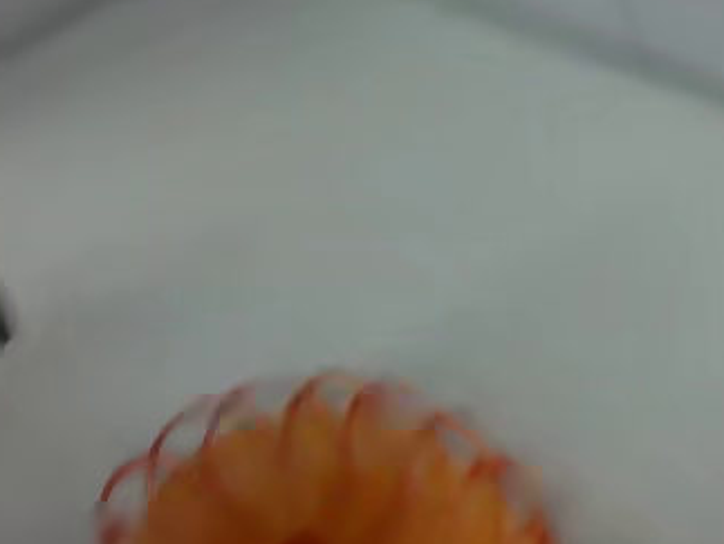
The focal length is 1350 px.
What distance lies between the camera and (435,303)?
1.850 feet

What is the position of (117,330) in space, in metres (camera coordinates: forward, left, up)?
(0.622, 0.110, -0.026)

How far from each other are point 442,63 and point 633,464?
0.996 feet

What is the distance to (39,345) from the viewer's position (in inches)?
24.87

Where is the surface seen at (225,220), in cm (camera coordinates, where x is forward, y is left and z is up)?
(66.0, 6.6, 2.5)

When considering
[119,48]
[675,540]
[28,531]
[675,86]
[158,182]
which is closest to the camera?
[675,540]

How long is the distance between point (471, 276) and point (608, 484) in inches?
5.28

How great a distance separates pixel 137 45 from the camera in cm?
84.0

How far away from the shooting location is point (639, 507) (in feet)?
1.481

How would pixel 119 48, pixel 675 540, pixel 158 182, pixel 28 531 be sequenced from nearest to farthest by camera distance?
1. pixel 675 540
2. pixel 28 531
3. pixel 158 182
4. pixel 119 48

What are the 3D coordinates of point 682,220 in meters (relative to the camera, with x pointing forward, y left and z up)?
(0.552, -0.132, 0.021)

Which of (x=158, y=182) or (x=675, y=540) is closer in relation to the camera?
(x=675, y=540)

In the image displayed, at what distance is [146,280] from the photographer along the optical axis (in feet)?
2.113

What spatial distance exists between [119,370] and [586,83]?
0.844 ft

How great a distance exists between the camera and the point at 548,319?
535mm

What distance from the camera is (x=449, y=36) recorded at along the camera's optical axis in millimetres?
729

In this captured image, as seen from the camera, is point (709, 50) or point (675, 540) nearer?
point (675, 540)

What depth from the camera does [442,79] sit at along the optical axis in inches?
27.41

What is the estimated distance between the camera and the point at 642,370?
497 mm

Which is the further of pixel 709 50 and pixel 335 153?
pixel 335 153

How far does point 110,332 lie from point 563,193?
213mm

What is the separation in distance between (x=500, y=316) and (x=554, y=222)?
0.059m

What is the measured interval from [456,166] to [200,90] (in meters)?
0.200
